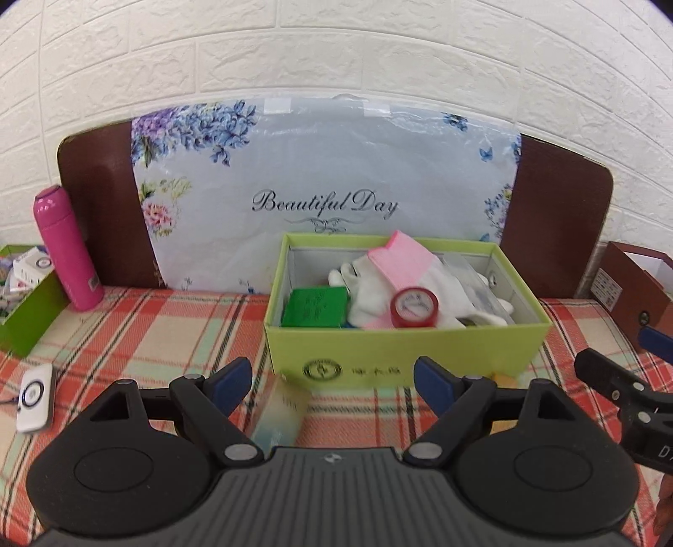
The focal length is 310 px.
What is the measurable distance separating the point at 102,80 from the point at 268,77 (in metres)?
0.241

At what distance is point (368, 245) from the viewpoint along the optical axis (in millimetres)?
382

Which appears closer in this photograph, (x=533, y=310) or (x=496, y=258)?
(x=533, y=310)

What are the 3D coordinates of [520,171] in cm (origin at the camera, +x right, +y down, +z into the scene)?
(24.4, -14.7, 33.0)

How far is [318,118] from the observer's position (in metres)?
0.305

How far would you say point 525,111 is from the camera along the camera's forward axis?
0.995 ft

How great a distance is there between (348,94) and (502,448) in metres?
0.354

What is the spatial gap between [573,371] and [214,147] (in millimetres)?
530

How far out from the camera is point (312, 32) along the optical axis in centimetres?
26.4

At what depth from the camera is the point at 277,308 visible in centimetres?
28.3

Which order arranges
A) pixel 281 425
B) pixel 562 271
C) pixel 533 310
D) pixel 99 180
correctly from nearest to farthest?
pixel 281 425, pixel 533 310, pixel 99 180, pixel 562 271

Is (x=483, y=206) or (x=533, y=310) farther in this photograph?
(x=483, y=206)

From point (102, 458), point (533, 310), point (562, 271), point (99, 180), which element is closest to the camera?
point (102, 458)

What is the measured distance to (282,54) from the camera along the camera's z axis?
279 mm

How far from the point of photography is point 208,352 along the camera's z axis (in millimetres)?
334

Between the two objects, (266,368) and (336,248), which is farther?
(336,248)

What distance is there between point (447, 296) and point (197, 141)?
33.0cm

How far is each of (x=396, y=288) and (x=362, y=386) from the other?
0.343ft

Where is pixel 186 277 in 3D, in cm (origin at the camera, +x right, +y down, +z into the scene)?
(-21.2, -1.1, 42.5)

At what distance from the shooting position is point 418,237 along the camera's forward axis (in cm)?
38.6

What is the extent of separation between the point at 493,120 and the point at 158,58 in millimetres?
424

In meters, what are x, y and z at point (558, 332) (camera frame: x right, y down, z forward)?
(0.330, 0.069, 0.364)

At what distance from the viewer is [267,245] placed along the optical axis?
0.396 m
